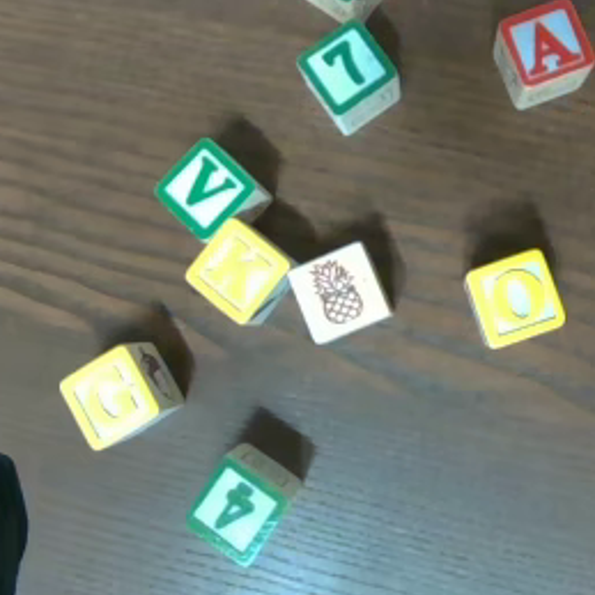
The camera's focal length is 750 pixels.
| object width the yellow-faced cube @ (511, 288) | 3.0 centimeters |
